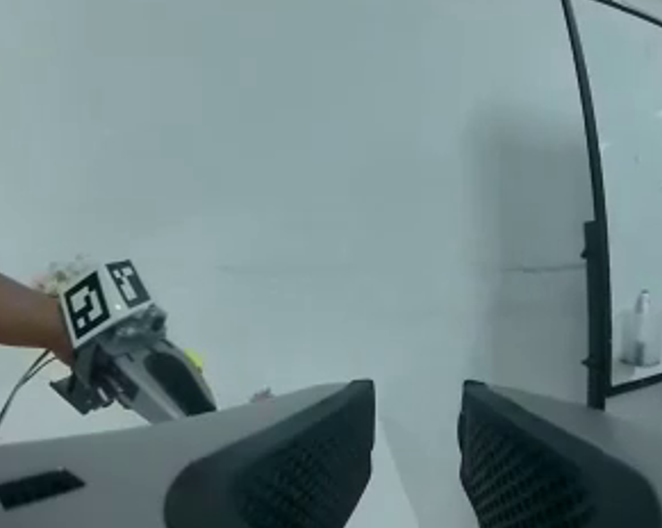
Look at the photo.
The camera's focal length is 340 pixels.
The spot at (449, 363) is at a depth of 0.798 meters.
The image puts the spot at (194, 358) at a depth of 0.706 meters.
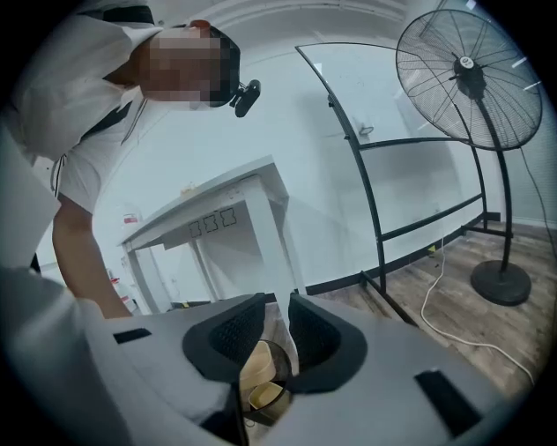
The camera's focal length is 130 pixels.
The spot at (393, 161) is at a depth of 0.748 meters.
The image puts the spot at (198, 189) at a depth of 0.317 meters.
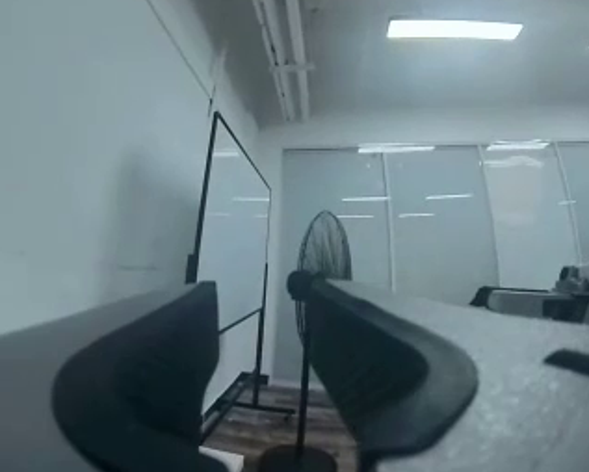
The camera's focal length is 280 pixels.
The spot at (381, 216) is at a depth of 2.832 meters.
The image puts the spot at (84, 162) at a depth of 0.723 meters.
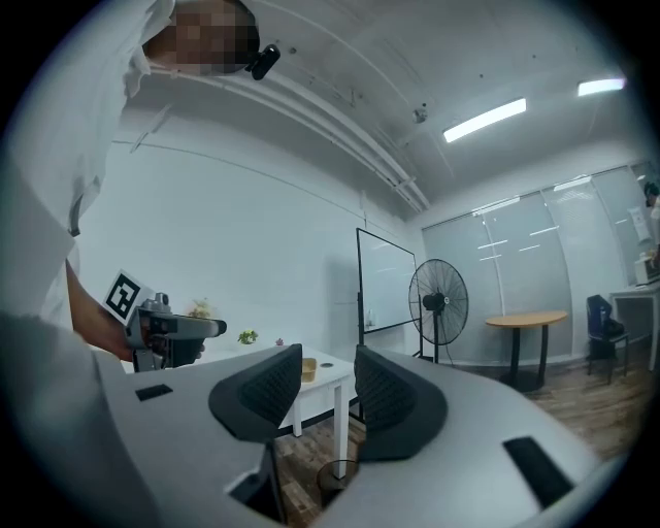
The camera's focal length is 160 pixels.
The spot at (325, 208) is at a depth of 1.592 meters.
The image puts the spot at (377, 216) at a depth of 2.291 meters.
